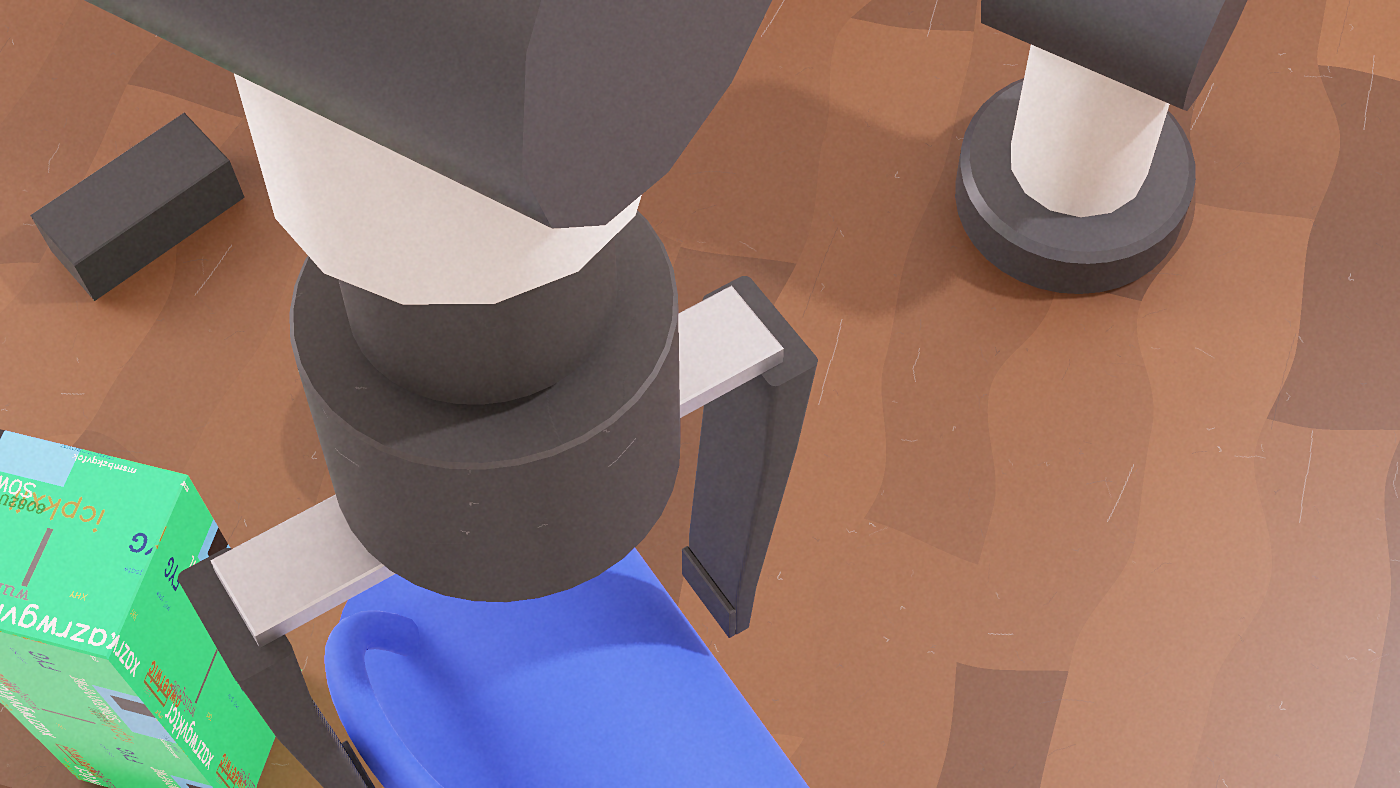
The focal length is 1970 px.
[request] In the real world, how wide is the box at (138, 206)? Report lengths in millimeters.
[reply] 49
[request] Okay, and how long is the box at (138, 206)? Report lengths in millimeters.
[reply] 91
